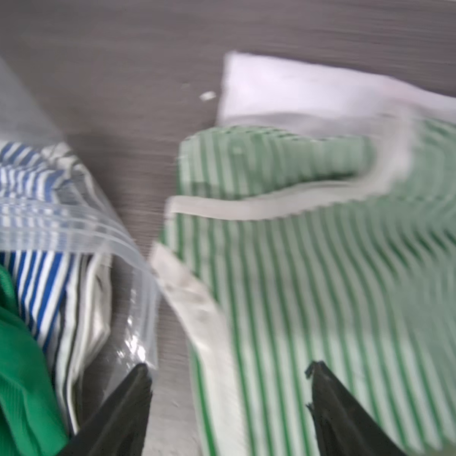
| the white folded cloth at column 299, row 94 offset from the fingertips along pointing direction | 15 cm |
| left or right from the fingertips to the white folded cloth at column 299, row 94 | Right |
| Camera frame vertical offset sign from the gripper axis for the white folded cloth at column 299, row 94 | Up |
